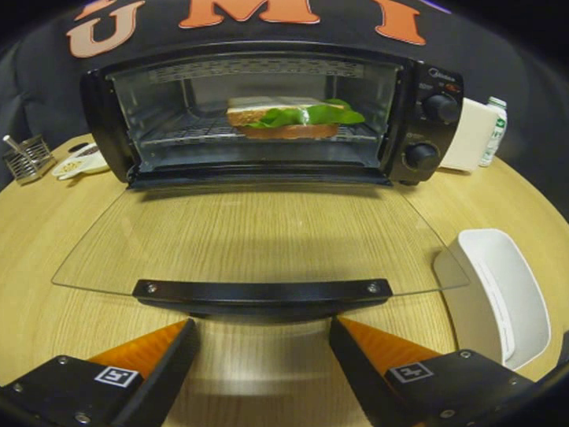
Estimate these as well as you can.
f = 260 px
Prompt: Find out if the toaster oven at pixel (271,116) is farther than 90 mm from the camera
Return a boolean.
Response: True

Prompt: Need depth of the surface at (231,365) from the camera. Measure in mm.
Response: Around 135 mm.

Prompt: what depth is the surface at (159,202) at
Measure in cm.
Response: Around 26.7 cm.

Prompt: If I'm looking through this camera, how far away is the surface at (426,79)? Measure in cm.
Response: Around 17.4 cm.

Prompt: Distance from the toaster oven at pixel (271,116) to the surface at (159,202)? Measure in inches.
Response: Around 6.4 in.

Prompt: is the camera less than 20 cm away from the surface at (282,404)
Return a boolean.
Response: True

